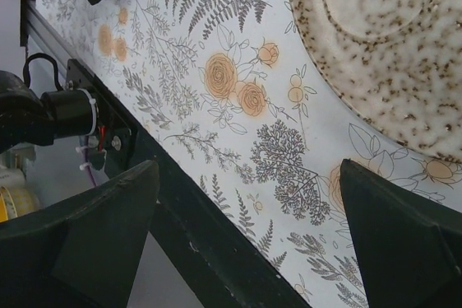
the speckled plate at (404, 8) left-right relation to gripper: Right.
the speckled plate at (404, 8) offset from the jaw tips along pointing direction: 81 mm.
